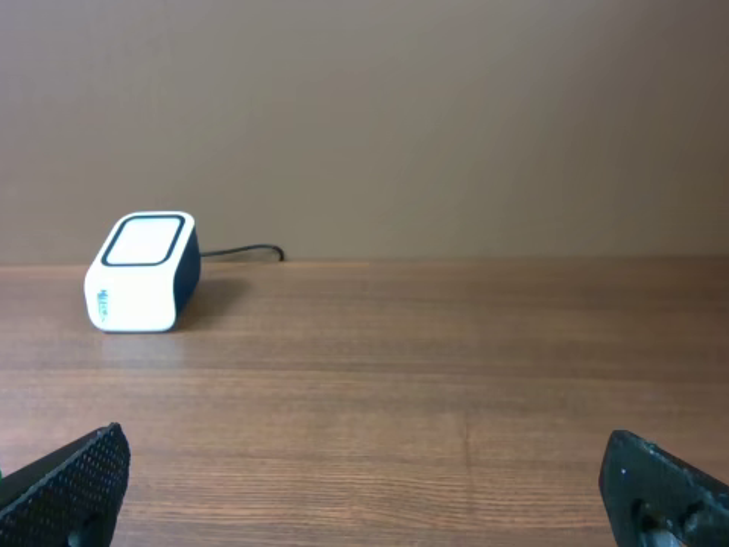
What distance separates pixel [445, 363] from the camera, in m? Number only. 0.431
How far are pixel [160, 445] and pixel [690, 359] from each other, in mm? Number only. 440
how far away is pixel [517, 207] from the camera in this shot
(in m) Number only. 0.602
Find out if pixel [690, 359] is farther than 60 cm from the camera no
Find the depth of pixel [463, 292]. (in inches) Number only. 21.7
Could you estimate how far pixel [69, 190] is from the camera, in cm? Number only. 60.7
